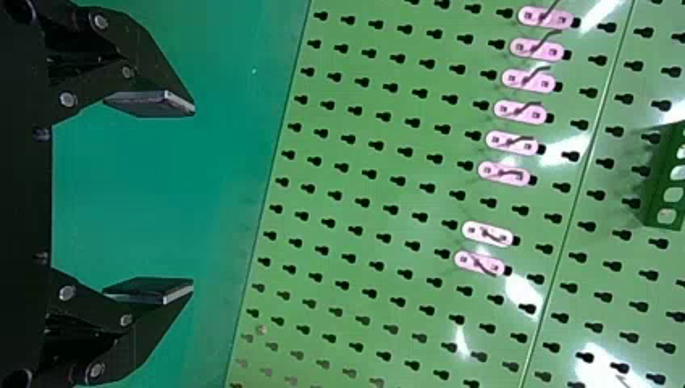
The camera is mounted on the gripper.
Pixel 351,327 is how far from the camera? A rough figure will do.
64 cm
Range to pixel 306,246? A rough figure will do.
65 cm
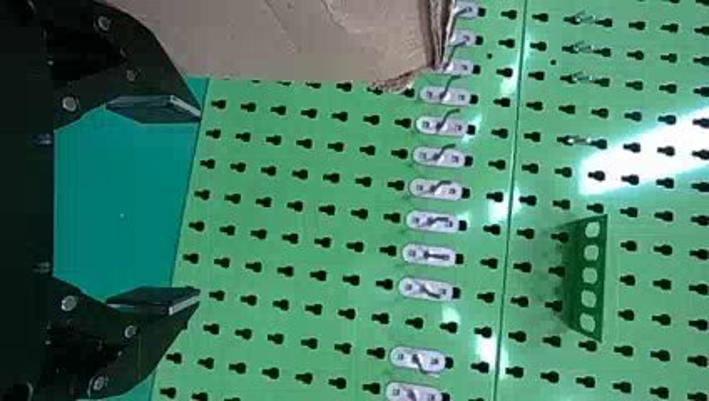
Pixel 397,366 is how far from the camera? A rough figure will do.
54 cm
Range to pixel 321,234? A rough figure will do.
57 cm
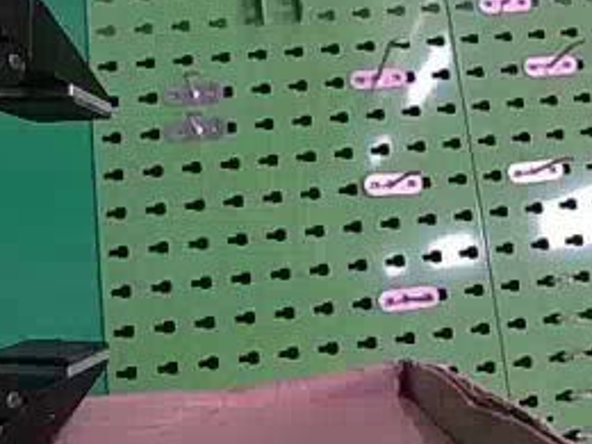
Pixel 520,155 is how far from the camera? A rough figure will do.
69 cm
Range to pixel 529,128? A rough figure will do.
70 cm
